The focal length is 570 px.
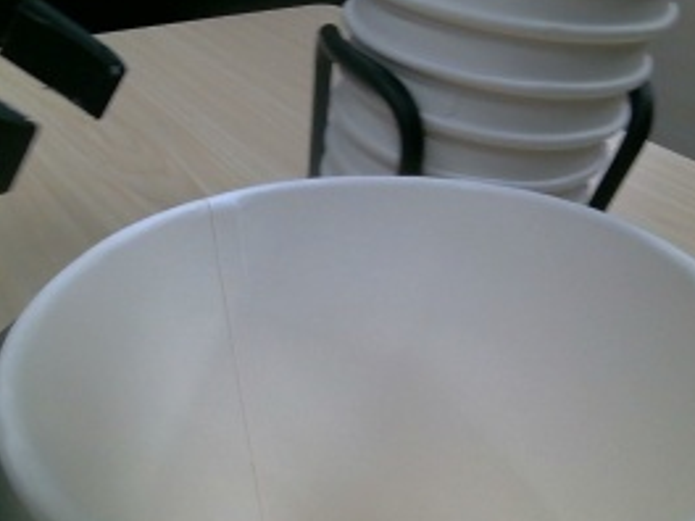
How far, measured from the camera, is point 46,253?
0.865ft

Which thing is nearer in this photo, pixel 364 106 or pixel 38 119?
pixel 364 106

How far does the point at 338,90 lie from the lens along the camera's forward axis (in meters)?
0.180

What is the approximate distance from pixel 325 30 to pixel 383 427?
0.403 feet

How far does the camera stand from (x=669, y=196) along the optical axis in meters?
0.403

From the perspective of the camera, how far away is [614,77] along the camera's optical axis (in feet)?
0.486

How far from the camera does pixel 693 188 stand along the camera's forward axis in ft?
1.370

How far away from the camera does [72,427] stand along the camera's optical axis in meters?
0.067

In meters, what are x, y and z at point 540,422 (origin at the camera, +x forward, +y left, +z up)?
(0.094, -0.031, -0.026)

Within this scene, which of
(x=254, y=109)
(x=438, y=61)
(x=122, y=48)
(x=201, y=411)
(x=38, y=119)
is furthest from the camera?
(x=122, y=48)

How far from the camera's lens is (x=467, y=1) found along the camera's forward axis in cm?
13.3

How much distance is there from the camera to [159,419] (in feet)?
0.283

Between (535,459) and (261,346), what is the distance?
49 millimetres

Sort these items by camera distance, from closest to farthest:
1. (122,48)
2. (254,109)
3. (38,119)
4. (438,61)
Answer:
1. (438,61)
2. (38,119)
3. (254,109)
4. (122,48)

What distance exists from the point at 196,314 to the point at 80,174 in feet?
0.875

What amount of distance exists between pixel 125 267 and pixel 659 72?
5.499 ft

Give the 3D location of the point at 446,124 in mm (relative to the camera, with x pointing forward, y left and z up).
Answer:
(149, -25, 34)

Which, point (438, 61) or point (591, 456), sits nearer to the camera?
point (591, 456)

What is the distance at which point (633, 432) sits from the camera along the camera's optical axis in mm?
81

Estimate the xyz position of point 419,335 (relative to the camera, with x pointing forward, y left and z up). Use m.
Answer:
(0.102, -0.012, -0.013)

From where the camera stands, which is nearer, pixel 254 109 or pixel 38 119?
pixel 38 119

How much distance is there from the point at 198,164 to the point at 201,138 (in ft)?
0.112

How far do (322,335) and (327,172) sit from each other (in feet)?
0.329
